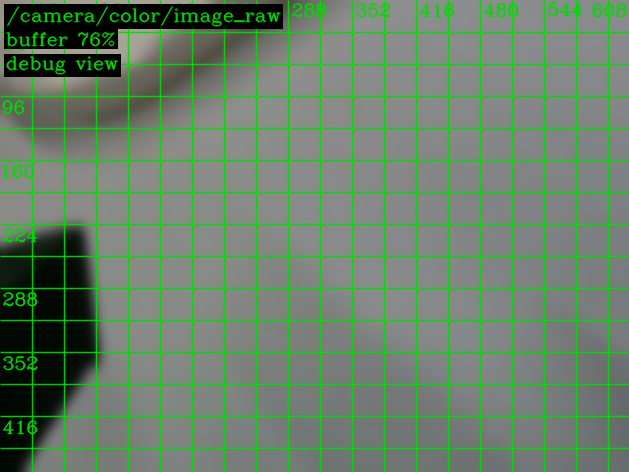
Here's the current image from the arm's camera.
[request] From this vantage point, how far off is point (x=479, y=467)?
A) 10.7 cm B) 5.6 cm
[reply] A
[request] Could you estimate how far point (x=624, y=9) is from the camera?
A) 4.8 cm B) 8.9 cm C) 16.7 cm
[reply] C
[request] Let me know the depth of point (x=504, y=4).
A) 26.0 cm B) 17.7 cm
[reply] B
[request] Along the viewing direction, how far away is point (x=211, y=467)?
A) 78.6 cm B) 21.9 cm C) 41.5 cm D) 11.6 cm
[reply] D
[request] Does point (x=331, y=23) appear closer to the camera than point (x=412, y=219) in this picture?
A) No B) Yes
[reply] A
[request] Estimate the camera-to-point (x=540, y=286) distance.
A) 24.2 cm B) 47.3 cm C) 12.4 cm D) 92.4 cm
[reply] C
